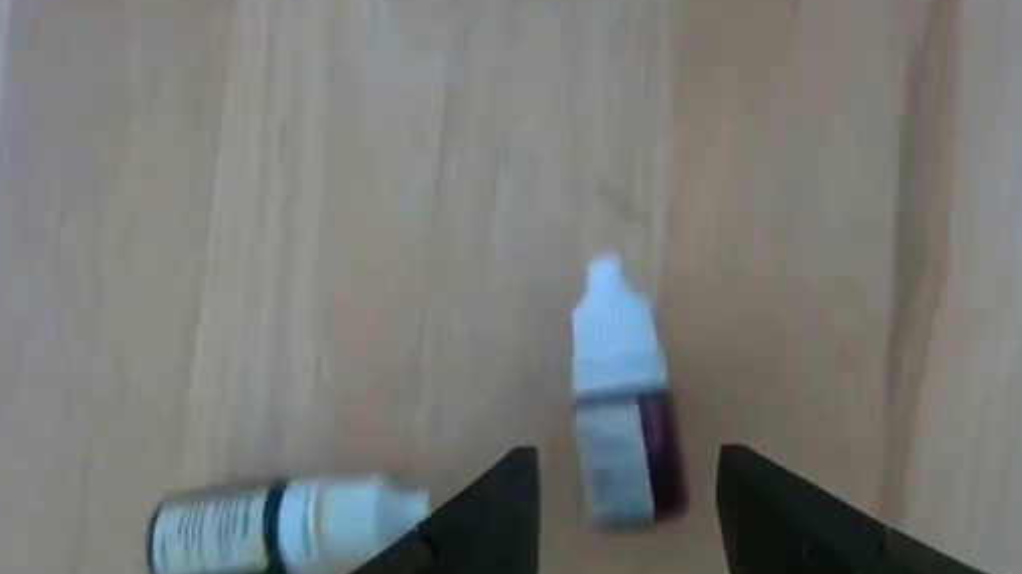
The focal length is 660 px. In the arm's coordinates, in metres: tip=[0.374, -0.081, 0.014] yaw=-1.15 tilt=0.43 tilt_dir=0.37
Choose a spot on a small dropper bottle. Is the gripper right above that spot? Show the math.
Small dropper bottle: at (619, 421)
Spot straight below the gripper: (623, 466)
Offset right in the picture ≈ -0.001 m
Offset up in the picture ≈ 0.008 m
Picture right, in the arm's axes = (cos(yaw), sin(yaw)) = (cos(-1.15), sin(-1.15)) = (0.408, -0.913)
Picture up, in the arm's axes = (-sin(yaw), cos(yaw)) = (0.913, 0.408)
Move = offset right * picture right + offset up * picture up = -0.001 * (0.408, -0.913) + 0.008 * (0.913, 0.408) = (0.007, 0.004) m
New position = tip + move = (0.374, -0.081) + (0.007, 0.004) = (0.381, -0.077) m
Length of the move = sqrt(0.007^2 + 0.004^2) = 0.008 m
Lined up (within 0.02 m)? 0.008 < 0.02, so yes
